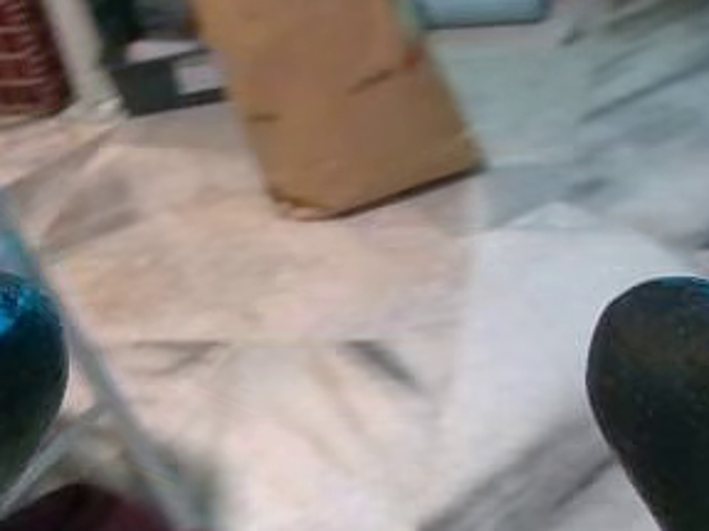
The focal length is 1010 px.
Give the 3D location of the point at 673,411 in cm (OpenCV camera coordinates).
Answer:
(2.7, 1.3, 9.0)

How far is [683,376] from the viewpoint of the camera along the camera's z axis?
8.9 centimetres

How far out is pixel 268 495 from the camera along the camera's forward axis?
40.35 inches

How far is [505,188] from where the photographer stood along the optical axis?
1336 millimetres

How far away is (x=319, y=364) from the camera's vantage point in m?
1.149

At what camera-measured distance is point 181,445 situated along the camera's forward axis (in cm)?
108.7

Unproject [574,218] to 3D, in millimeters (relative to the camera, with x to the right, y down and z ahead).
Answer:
(270, -58, 1276)

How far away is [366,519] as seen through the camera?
0.988 meters

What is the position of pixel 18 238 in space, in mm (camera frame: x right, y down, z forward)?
(-273, -22, 794)

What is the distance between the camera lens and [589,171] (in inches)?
52.72

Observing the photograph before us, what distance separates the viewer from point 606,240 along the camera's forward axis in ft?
4.057

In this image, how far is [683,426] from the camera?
8.9cm
